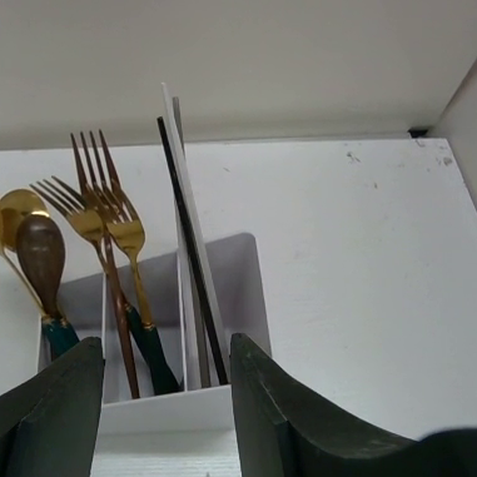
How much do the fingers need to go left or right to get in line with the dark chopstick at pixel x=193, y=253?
Right 0.012 meters.
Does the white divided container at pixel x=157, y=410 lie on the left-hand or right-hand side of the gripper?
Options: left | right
left
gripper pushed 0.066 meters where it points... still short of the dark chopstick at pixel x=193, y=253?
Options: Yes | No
Yes
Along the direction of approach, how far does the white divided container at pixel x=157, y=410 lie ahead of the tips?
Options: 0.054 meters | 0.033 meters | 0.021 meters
0.054 meters
